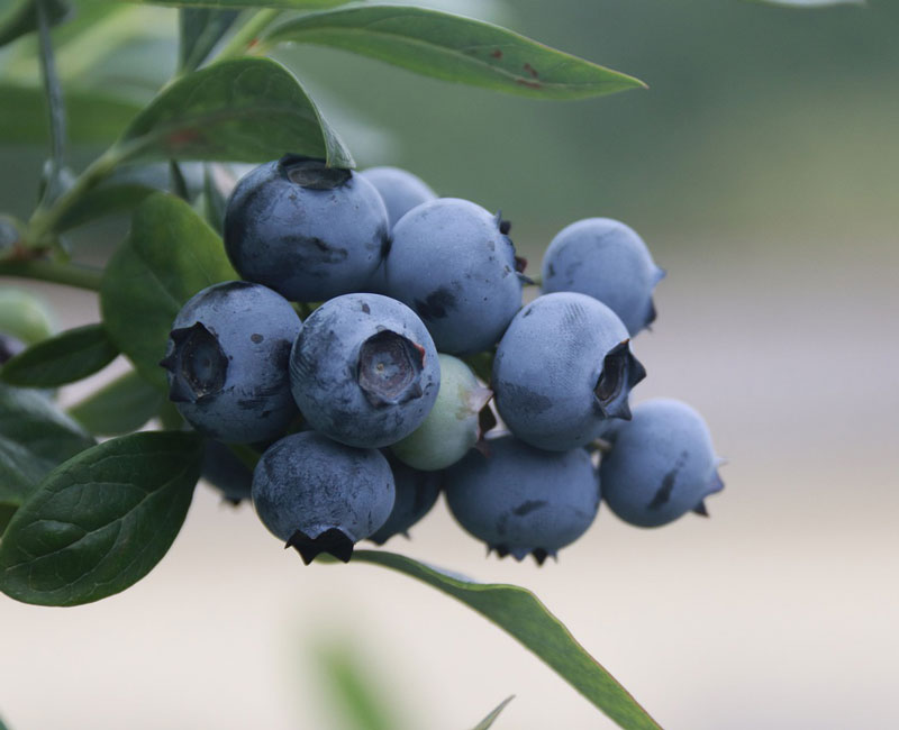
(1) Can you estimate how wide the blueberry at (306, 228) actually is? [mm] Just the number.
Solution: 16
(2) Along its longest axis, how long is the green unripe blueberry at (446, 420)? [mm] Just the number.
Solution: 11
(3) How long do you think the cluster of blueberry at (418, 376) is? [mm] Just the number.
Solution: 54
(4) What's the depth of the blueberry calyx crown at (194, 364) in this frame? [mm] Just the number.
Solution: 162
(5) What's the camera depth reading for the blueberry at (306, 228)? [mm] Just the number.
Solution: 163
